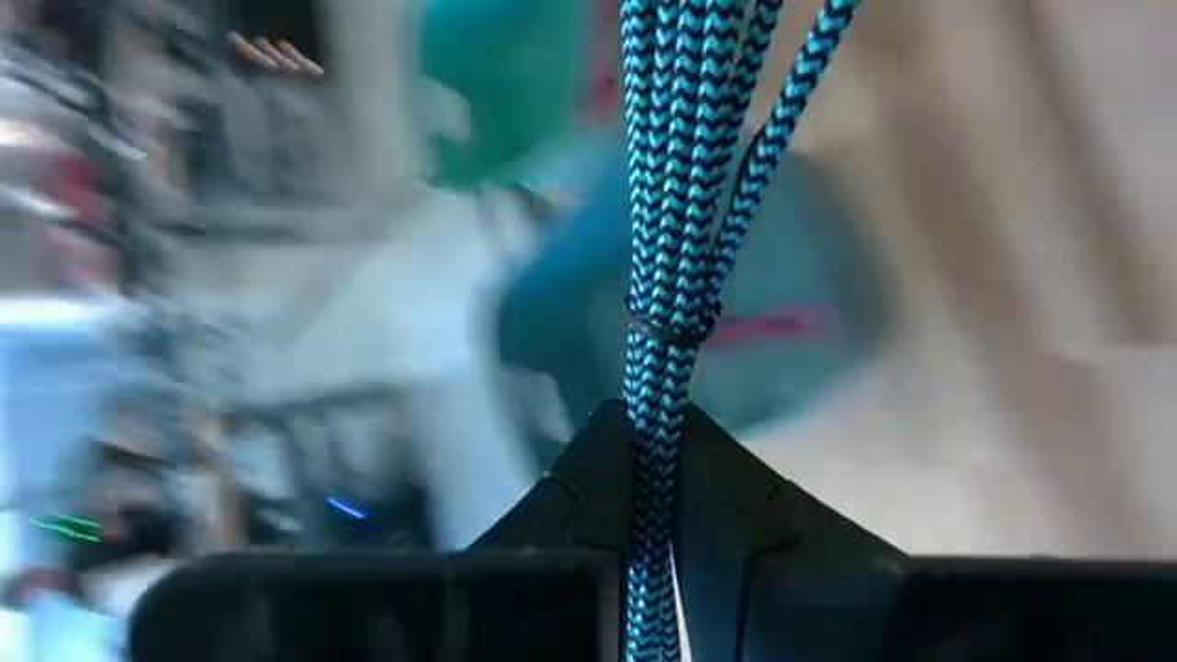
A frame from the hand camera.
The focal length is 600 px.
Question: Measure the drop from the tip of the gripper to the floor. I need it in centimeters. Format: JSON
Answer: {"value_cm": 28.7}

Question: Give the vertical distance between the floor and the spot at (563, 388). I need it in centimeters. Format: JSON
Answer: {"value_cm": 5.3}

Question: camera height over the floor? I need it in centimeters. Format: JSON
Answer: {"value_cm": 36.7}

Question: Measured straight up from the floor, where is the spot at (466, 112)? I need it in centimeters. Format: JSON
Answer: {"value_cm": 6.6}

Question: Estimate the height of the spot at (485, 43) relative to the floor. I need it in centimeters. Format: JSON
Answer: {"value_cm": 4.5}

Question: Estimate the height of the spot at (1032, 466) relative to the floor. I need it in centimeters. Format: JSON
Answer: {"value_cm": 0.0}

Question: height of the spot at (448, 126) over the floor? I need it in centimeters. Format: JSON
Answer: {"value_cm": 8.6}

